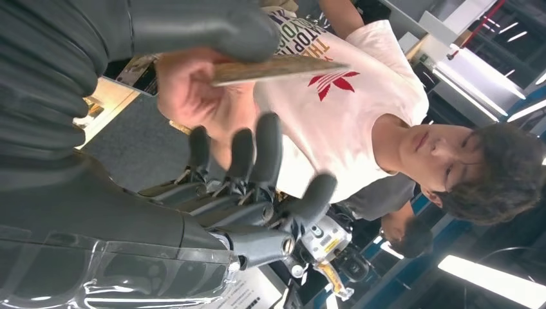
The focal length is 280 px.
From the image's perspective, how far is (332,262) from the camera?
193.0 cm

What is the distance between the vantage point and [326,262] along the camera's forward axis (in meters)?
1.86

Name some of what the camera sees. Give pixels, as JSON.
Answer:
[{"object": "brown card", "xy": [282, 66]}]
